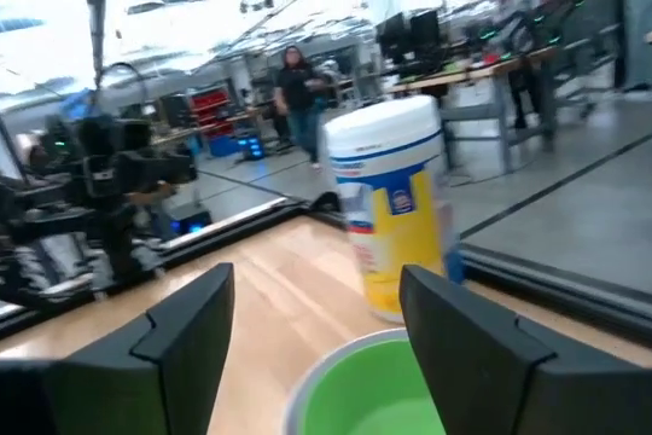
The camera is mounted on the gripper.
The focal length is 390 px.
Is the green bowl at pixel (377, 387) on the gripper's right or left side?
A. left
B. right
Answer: B. right
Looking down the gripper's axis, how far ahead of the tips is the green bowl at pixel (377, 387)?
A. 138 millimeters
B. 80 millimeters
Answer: A. 138 millimeters
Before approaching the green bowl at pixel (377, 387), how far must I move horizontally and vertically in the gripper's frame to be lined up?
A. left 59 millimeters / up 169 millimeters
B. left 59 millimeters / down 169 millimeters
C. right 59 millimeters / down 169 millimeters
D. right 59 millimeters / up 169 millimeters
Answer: C. right 59 millimeters / down 169 millimeters
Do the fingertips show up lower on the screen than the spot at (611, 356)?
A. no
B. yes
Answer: A. no
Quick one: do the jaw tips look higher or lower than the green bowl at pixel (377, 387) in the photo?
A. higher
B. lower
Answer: A. higher
